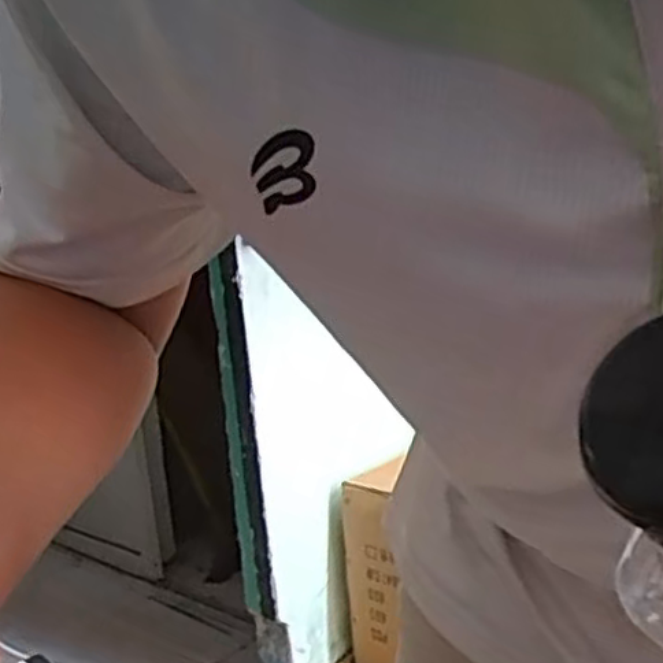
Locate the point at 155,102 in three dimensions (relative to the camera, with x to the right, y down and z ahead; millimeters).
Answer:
(-56, -73, 284)

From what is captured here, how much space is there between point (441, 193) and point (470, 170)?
0.034ft

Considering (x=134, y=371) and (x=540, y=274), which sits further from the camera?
(x=134, y=371)

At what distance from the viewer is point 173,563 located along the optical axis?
232.8 centimetres

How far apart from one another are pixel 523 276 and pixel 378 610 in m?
1.550

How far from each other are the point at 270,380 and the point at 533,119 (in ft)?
4.615

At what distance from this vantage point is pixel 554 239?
0.790ft

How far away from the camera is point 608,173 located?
0.740 ft

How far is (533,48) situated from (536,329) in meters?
0.077

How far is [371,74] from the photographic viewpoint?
0.247 meters

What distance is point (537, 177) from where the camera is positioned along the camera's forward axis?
9.24 inches

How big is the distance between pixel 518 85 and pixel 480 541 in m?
0.294

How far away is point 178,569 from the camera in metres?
2.339

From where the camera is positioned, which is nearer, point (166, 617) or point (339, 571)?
point (339, 571)

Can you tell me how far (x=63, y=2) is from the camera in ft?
0.912

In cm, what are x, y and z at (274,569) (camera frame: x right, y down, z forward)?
(-10.7, 44.8, 163.6)

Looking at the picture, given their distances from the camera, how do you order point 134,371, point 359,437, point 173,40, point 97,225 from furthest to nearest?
point 359,437 > point 134,371 > point 97,225 > point 173,40

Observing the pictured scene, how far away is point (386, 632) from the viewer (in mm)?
1691

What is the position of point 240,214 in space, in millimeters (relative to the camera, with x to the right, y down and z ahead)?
(-31, -39, 300)

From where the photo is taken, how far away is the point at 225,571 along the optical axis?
2400 mm

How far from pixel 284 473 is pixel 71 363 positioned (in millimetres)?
1319

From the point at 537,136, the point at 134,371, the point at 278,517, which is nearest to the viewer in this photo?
the point at 537,136
